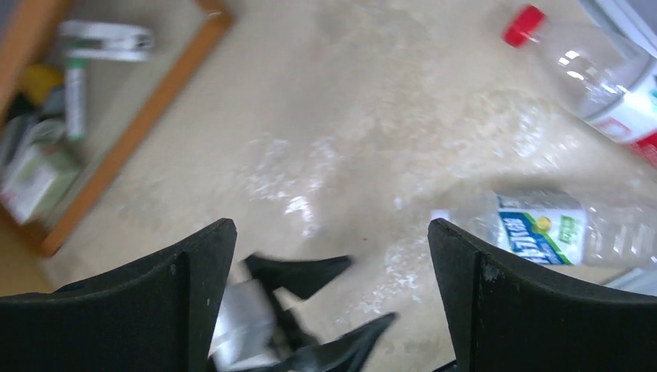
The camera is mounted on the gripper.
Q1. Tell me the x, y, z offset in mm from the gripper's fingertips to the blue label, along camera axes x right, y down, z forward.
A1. (182, 33, 152)

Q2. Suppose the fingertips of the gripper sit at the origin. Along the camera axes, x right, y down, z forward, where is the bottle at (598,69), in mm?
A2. (220, -116, 124)

